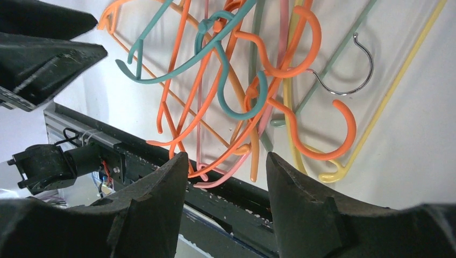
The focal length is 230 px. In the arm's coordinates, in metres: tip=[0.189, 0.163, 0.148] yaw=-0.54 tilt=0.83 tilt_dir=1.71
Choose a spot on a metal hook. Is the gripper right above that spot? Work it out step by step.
Metal hook: pixel (356, 90)
Where the gripper would land: (298, 116)
Error right in the image: about 0.054 m
Error up in the image: about 0.034 m
Image right, in the arm's axes = (cos(yaw), sin(yaw)) = (cos(-0.54), sin(-0.54)) = (0.858, -0.514)
Image up, in the arm's axes = (-sin(yaw), cos(yaw)) = (0.514, 0.858)
Move = error right * image right + error up * image up = 0.054 * (0.858, -0.514) + 0.034 * (0.514, 0.858) = (0.064, 0.001) m
Target = tip + move = (0.189, 0.163) + (0.064, 0.001) = (0.253, 0.164) m
Length of the move = sqrt(0.064^2 + 0.001^2) = 0.064 m
Lined up (within 0.02 m)? 0.064 >= 0.02, so no
